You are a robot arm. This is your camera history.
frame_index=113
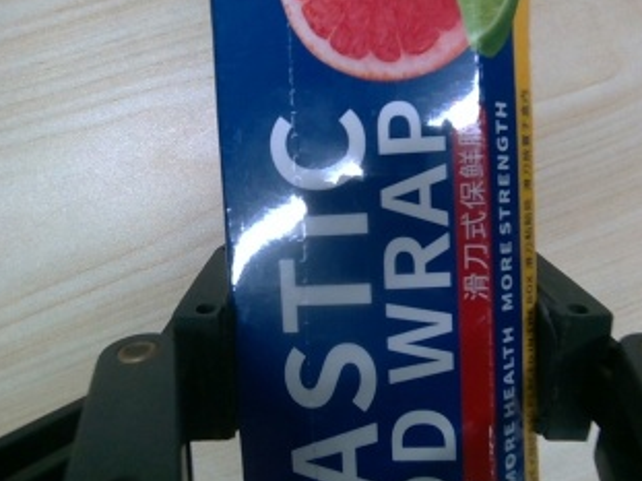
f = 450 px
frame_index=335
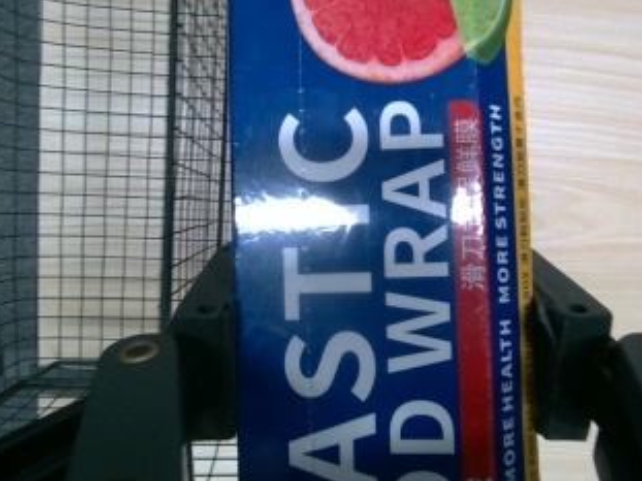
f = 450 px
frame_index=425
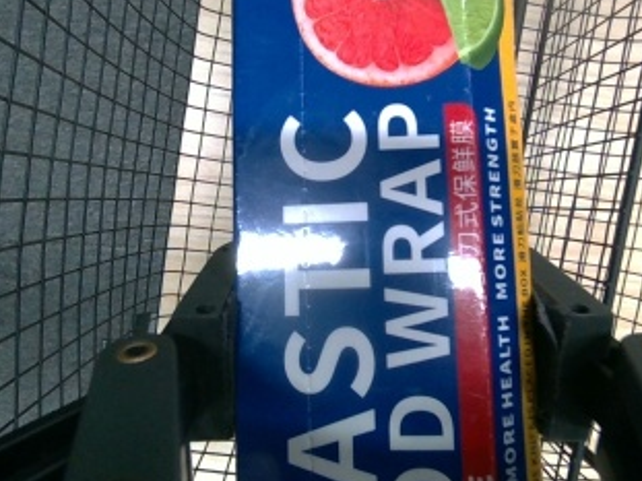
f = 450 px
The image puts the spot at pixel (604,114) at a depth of 11.4 inches.
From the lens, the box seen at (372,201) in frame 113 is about 2.3 inches away.
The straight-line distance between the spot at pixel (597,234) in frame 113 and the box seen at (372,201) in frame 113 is 4.5 inches.
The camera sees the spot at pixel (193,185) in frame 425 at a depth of 11.2 inches.
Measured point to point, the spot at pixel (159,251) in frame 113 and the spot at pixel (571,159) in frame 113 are 4.9 inches apart.
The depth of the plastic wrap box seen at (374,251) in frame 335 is 2.5 inches.
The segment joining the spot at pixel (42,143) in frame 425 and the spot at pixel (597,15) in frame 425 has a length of 33.8 inches.
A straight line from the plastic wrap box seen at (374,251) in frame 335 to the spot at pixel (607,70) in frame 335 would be 14.4 inches long.
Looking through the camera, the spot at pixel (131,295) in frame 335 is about 12.6 inches away.
